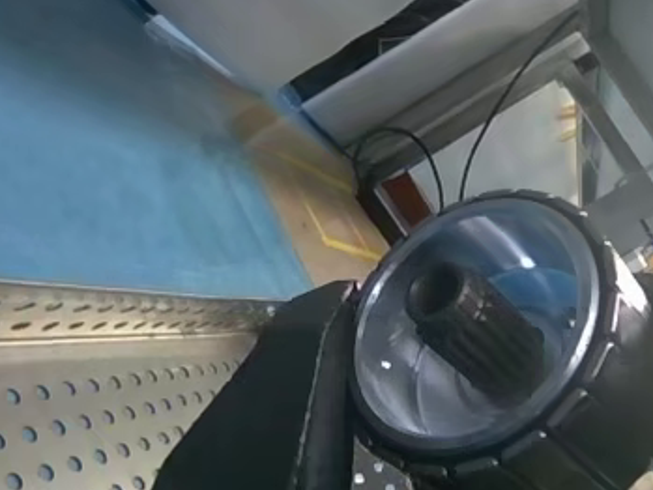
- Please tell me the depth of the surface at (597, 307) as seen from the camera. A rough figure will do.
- 8 cm
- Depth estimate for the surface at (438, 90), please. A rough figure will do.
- 106 cm
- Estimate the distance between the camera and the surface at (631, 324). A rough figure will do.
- 8 cm
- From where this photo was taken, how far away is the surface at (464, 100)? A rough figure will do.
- 106 cm
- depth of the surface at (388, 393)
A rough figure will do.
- 9 cm
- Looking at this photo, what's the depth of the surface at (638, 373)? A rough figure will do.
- 8 cm
